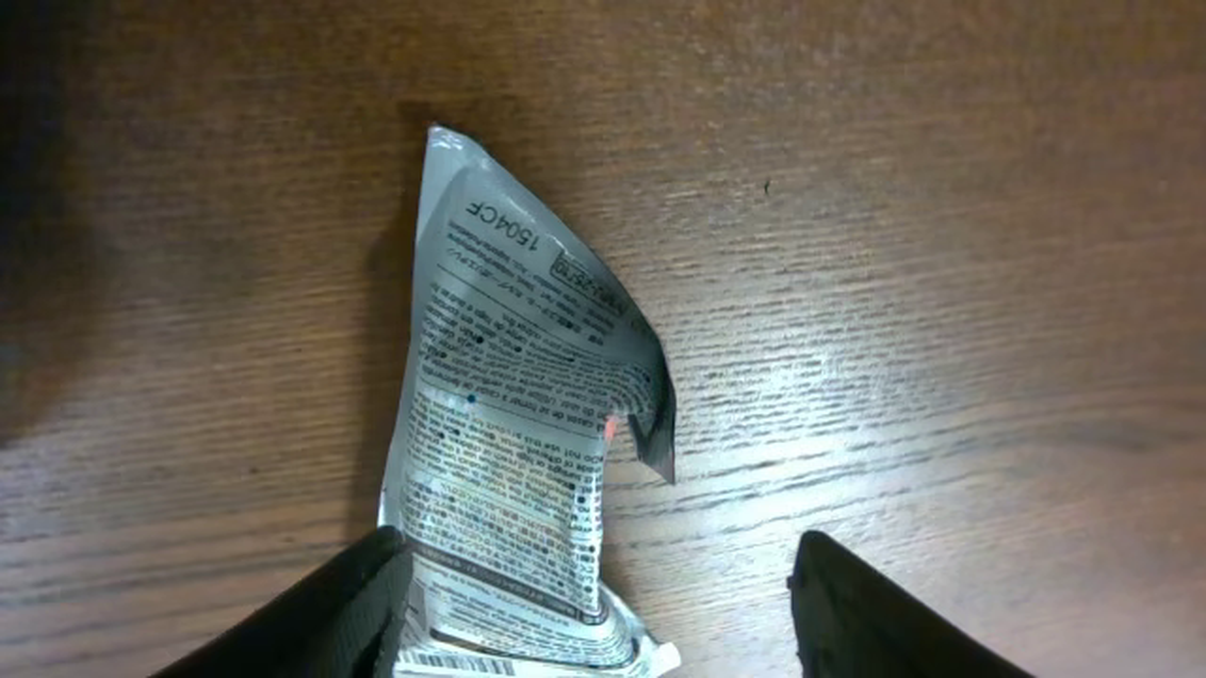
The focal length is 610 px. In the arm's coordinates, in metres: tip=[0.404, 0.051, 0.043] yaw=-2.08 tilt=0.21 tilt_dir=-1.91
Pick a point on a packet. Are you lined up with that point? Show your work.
Packet: pixel (534, 358)
Spot straight below the gripper: (567, 455)
Gap right in the picture ≈ -0.005 m
Gap up in the picture ≈ 0.020 m
Picture right, in the arm's axes = (cos(yaw), sin(yaw)) = (cos(-2.08), sin(-2.08)) = (-0.487, -0.873)
Picture up, in the arm's axes = (-sin(yaw), cos(yaw)) = (0.873, -0.487)
Move = gap right · picture right + gap up · picture up = -0.005 · (-0.487, -0.873) + 0.020 · (0.873, -0.487) = (0.020, -0.005) m
Goal = tip + move = (0.404, 0.051) + (0.020, -0.005) = (0.424, 0.046) m
Length of the move = √(0.020² + (-0.005)²) = 0.021 m
Lined up (within 0.02 m)? 0.021 ≥ 0.02, so no
